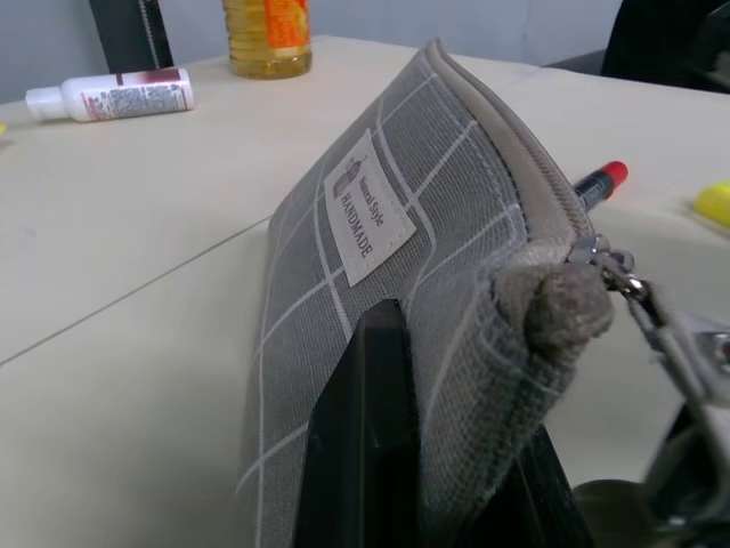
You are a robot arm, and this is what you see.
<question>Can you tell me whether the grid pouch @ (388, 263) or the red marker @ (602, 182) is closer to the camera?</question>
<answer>The grid pouch</answer>
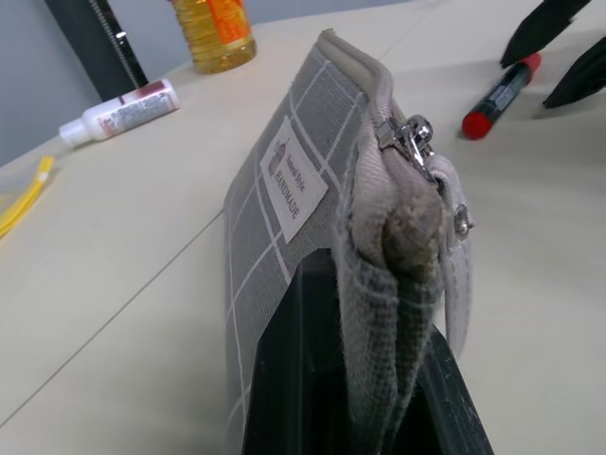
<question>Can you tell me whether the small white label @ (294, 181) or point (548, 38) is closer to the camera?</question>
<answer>The small white label @ (294, 181)</answer>
